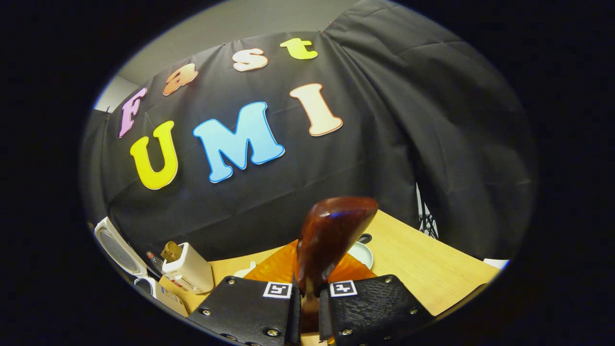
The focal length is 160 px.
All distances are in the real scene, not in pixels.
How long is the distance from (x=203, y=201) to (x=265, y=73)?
0.726 metres

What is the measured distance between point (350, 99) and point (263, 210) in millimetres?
688

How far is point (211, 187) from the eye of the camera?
0.532m

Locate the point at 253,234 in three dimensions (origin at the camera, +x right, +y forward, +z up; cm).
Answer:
(-23.4, 58.1, -27.8)

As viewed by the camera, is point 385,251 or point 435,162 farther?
point 435,162

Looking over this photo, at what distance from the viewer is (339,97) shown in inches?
24.96

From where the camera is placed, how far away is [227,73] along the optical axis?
518 millimetres

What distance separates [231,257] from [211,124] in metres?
0.676

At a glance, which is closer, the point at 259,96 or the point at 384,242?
the point at 384,242

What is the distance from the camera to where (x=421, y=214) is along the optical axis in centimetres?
69.4

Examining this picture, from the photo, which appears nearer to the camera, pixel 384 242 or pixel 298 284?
pixel 298 284

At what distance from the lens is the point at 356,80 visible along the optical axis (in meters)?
0.620

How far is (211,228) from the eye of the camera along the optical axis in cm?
52.8

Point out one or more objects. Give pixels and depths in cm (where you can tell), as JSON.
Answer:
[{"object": "chopstick holder", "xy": [190, 269]}, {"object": "spoon bowl", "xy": [331, 240], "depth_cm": 5.9}]

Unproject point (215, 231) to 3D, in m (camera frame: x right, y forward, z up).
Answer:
(-0.404, 0.533, -0.271)

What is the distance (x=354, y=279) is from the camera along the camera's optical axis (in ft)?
0.245

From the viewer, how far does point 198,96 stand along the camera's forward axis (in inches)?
19.13

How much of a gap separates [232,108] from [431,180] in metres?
0.954
